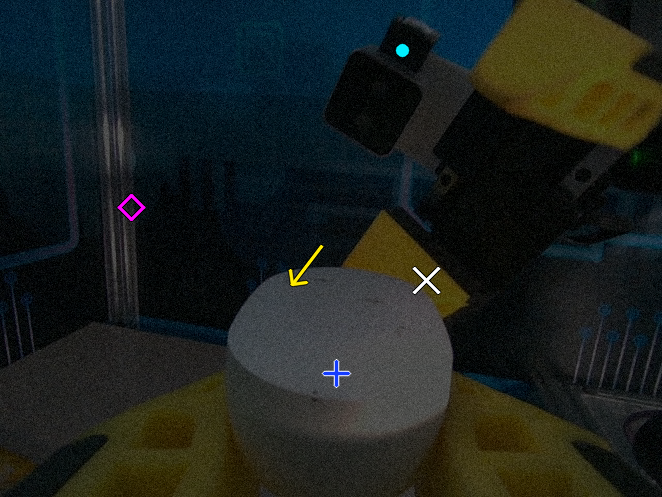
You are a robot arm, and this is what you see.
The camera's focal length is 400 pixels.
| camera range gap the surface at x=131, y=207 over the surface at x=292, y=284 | 635 millimeters |
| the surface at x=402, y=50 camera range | 176 millimeters |
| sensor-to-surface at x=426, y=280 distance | 168 millimeters |
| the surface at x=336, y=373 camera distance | 57 millimeters |
